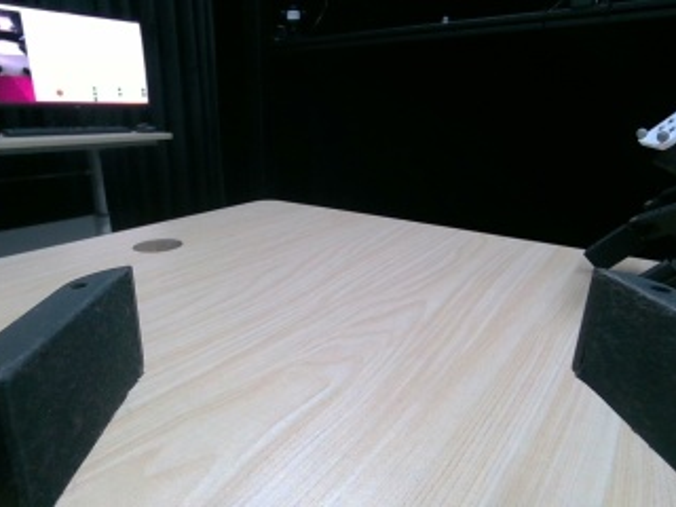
What's the z-distance of the spot at pixel (573, 448) from the camera?
The camera is separated from the spot at pixel (573, 448) by 20 cm.
Estimate how far from the lens the spot at pixel (81, 184) is.
The range from the camera to the spot at pixel (81, 184) is 205 cm.
What's the z-distance of the spot at pixel (58, 239) from the camera?
The estimated depth of the spot at pixel (58, 239) from the camera is 188 cm.
